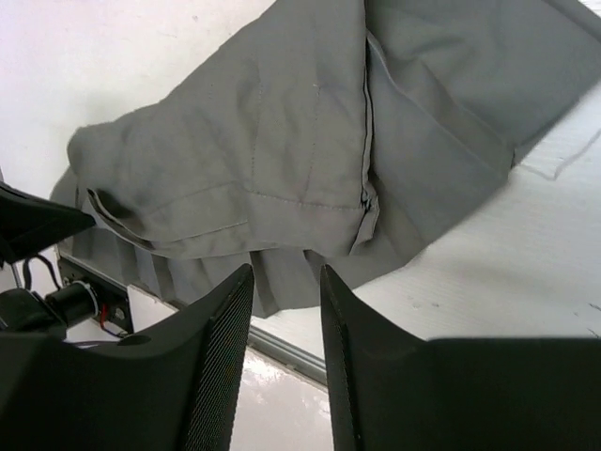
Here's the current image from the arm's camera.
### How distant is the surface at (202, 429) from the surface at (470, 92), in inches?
Approximately 8.6 inches.

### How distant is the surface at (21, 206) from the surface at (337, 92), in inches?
Approximately 13.0 inches.

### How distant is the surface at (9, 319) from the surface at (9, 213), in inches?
Approximately 8.1 inches.

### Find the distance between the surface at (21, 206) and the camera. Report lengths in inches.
Approximately 14.2 inches.

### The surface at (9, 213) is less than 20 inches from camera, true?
Yes.

